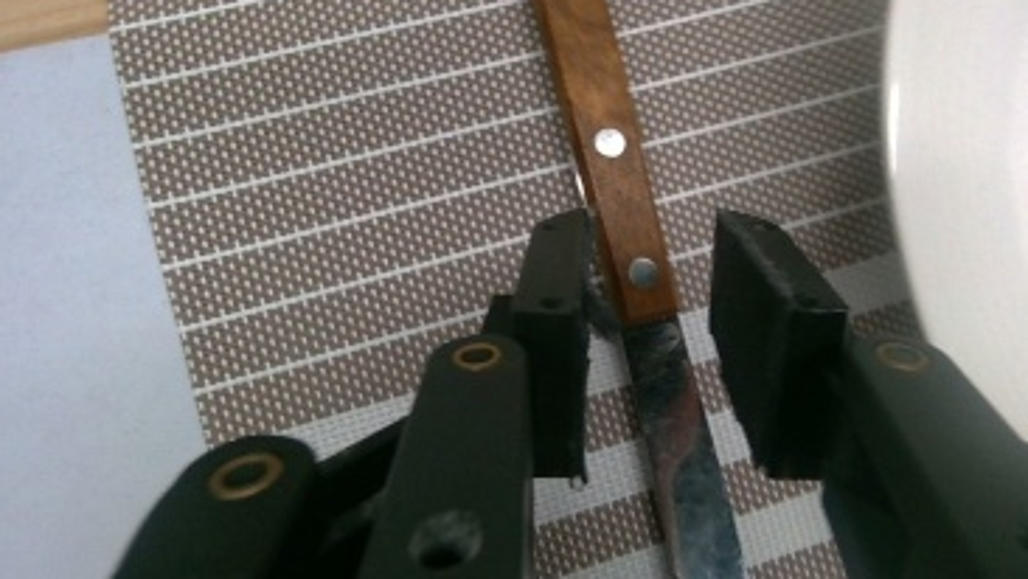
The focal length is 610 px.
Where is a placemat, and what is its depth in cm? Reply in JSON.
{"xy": [355, 167], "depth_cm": 12.9}
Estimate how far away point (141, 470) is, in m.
0.120
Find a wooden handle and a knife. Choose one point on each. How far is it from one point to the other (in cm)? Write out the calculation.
Wooden handle: pixel (622, 175), depth ≈ 12.5 cm
Knife: pixel (695, 512), depth ≈ 12.5 cm
Gap across the image ≈ 7.1 cm
Depth gap = 12.5 − 12.5 = 0.0 cm
Straight-line distance = √(gap across the image² + depth gap²) = √(7.1² + 0.0²) = 7.1 cm
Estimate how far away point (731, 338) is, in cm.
9.3
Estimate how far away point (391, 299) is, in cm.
12.7
